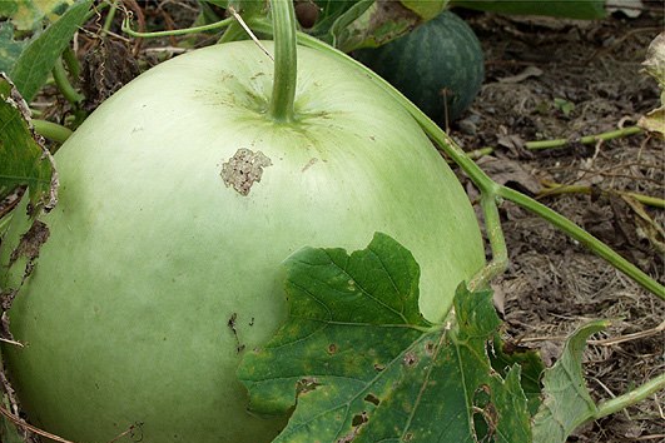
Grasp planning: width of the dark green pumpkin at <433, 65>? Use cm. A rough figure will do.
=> 11
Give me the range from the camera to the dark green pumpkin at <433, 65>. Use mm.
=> 1451
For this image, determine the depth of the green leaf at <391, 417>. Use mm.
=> 886
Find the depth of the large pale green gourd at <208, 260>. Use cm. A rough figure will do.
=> 89
